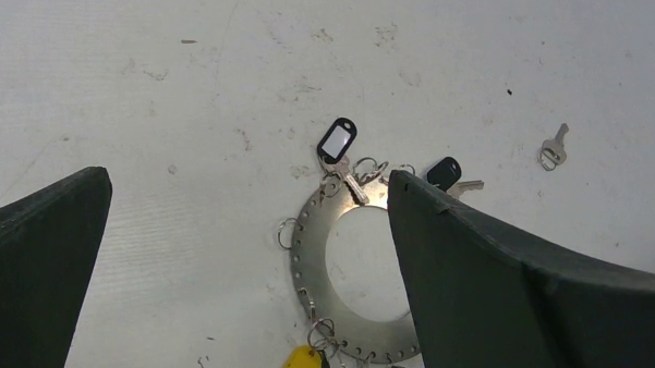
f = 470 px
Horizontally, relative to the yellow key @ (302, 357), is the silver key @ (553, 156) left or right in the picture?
right

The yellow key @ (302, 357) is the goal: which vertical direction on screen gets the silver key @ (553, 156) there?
down

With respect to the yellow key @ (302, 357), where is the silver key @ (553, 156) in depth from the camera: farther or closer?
farther

